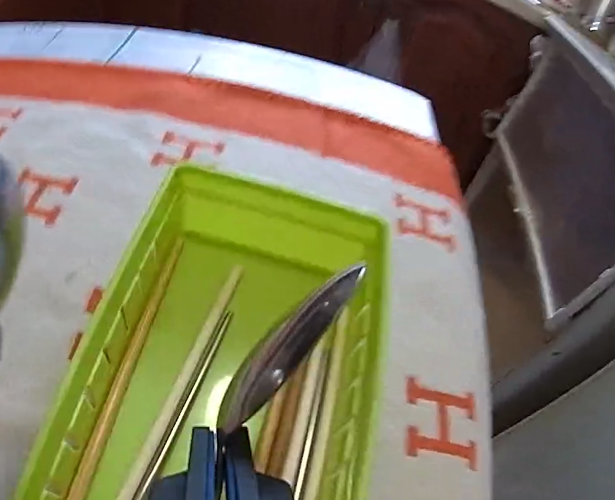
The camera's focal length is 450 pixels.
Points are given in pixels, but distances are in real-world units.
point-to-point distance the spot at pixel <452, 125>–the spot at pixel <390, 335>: 96.5 cm
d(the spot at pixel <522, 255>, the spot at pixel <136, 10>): 101.0 cm
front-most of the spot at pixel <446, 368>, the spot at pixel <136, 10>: the spot at pixel <446, 368>
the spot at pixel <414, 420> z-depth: 21.6 cm
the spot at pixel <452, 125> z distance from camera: 107.5 cm
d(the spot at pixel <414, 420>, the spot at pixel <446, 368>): 4.2 cm
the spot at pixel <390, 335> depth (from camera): 24.7 cm
